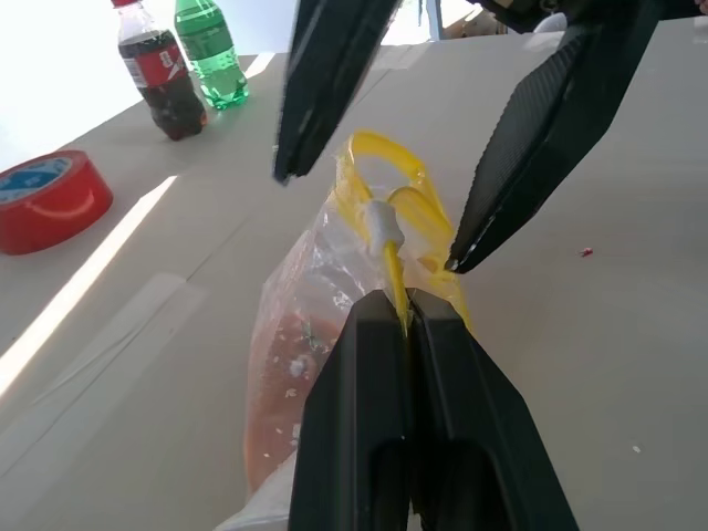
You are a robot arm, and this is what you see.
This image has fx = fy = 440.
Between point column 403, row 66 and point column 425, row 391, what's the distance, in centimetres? 55
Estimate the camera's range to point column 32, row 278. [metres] 0.36
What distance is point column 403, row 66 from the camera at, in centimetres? 54
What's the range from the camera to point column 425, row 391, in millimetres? 67
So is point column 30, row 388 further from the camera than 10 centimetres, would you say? yes
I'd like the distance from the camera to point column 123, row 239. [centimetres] 38
